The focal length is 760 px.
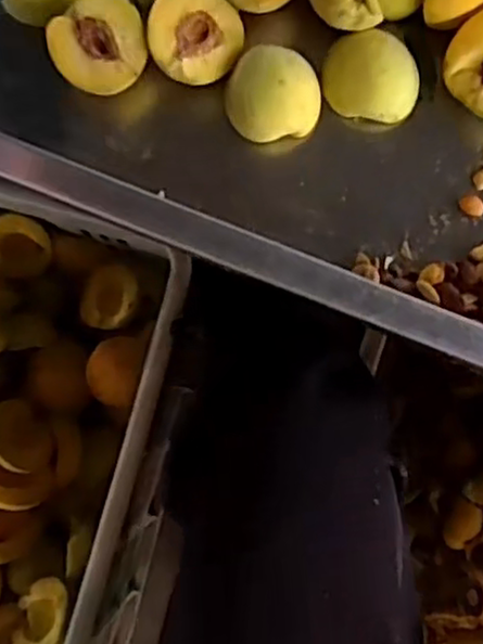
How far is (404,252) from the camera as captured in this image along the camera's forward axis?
0.448 metres

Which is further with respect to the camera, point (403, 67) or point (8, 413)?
point (8, 413)

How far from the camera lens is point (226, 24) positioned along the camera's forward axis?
1.479ft

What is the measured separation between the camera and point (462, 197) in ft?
1.482

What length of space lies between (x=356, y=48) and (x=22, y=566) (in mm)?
480

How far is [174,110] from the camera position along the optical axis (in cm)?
48.4

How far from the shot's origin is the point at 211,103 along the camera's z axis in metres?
0.482

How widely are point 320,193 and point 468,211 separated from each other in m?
0.090

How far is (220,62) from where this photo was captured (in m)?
0.451

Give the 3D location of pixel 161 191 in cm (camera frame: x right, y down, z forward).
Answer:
(-4.9, -8.0, 46.8)

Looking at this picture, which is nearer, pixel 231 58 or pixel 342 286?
pixel 342 286

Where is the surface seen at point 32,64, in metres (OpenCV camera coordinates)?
(-0.129, -0.160, 0.474)

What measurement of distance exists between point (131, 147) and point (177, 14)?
0.085 metres

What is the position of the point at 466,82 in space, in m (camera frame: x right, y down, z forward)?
(0.133, -0.141, 0.437)

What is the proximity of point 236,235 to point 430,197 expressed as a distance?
129 mm

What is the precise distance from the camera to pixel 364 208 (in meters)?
0.461

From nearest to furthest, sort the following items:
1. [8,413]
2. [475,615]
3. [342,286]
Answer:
1. [342,286]
2. [8,413]
3. [475,615]

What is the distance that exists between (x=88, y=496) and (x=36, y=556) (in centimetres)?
6.1

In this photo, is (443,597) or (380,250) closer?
(380,250)

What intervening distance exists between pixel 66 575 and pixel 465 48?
49.0 cm

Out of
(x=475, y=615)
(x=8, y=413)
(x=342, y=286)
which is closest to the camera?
(x=342, y=286)

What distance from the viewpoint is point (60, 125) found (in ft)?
1.549

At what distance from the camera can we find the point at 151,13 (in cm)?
44.4
